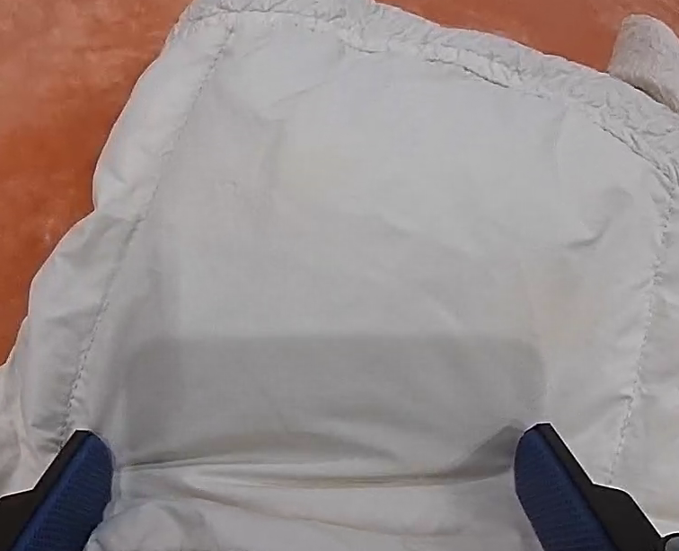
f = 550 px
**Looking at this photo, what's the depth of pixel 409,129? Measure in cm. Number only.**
12.6

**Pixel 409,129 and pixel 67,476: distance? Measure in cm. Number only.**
10.3

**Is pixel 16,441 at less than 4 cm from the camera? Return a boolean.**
False

